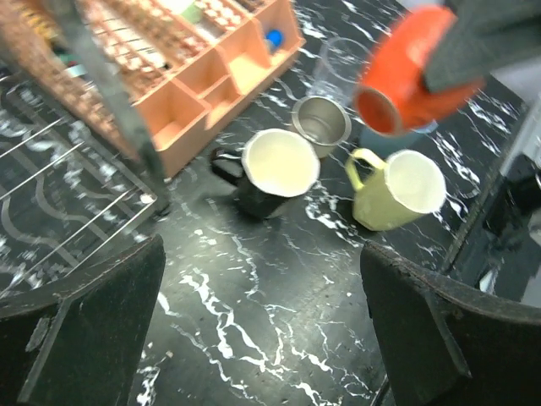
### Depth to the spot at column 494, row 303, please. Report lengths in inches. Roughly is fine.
3 inches

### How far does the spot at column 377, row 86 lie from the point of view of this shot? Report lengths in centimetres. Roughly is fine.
18 centimetres

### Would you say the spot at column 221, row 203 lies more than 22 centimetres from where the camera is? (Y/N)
Y

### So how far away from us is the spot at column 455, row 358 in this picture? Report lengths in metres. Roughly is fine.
0.07 metres

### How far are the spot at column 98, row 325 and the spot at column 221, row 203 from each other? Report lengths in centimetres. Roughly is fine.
36 centimetres

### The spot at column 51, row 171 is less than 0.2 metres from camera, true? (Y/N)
N

